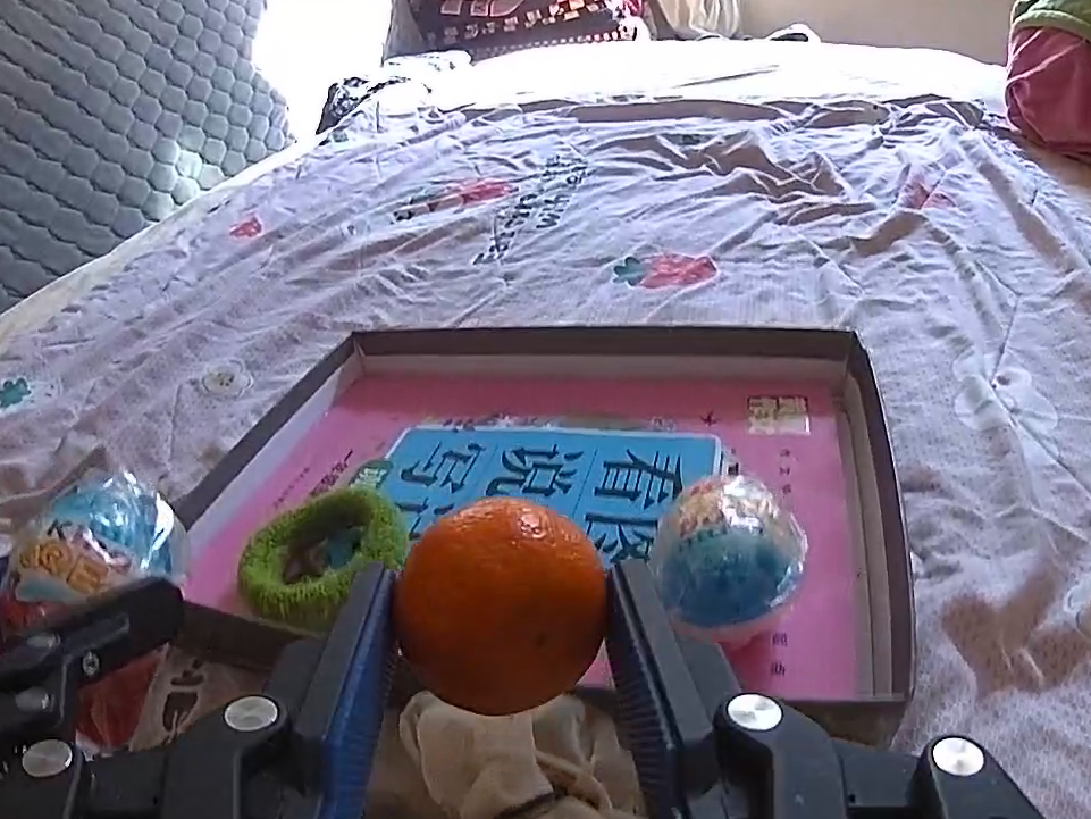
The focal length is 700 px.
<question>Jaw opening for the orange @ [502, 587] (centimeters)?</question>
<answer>Around 4 centimeters</answer>
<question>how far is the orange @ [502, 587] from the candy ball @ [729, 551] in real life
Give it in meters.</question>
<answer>Around 0.12 meters</answer>
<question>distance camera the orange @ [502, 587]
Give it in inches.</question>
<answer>Around 4 inches</answer>
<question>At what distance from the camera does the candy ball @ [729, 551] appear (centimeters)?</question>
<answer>Around 20 centimeters</answer>
